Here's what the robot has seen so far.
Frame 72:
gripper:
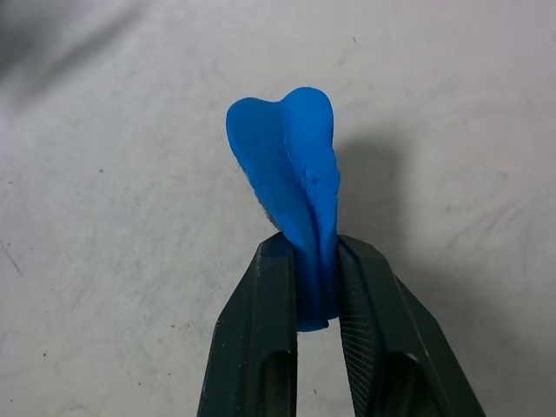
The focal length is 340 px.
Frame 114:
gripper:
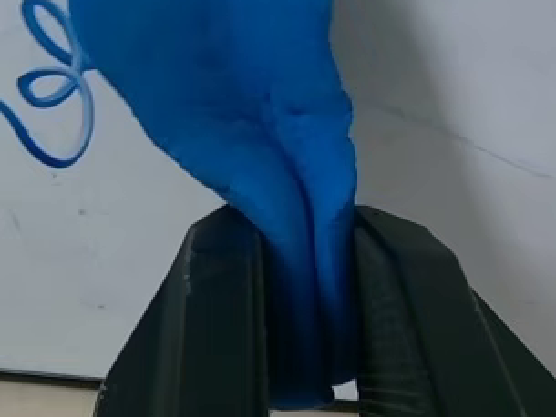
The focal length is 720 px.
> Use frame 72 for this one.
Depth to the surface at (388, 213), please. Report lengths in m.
It's 0.131 m away.
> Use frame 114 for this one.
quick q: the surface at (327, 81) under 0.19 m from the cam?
Yes
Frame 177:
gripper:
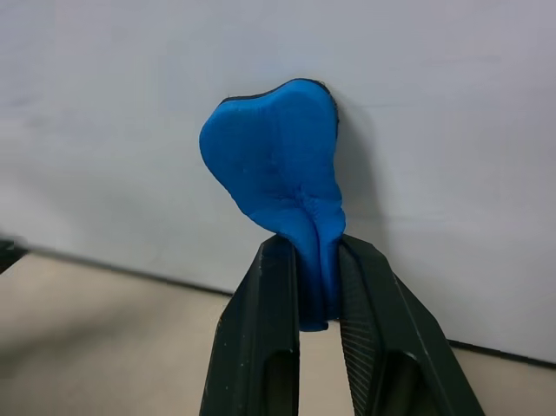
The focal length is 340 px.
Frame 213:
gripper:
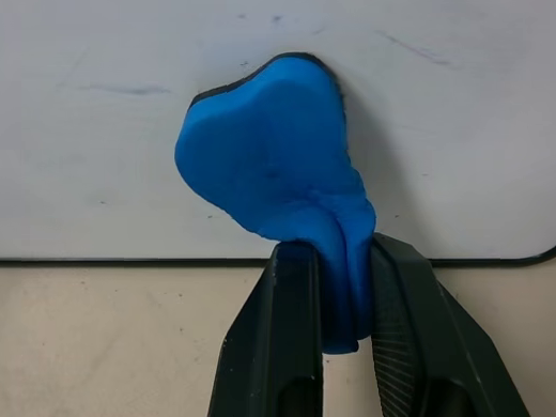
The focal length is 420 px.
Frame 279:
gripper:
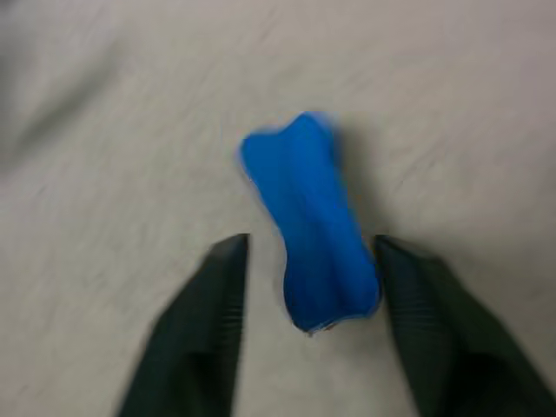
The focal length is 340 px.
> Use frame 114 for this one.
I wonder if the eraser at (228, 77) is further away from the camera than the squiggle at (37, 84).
No
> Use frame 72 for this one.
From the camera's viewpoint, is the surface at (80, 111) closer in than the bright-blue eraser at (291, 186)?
No
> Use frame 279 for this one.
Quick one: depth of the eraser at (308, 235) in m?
The depth is 0.111 m.
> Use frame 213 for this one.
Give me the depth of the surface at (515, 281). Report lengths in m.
Around 0.131 m.
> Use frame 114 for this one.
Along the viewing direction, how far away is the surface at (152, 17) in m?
Approximately 0.089 m.
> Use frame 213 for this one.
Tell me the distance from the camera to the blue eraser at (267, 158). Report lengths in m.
Roughly 0.086 m from the viewpoint.
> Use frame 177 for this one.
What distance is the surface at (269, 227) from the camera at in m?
Close to 0.093 m.
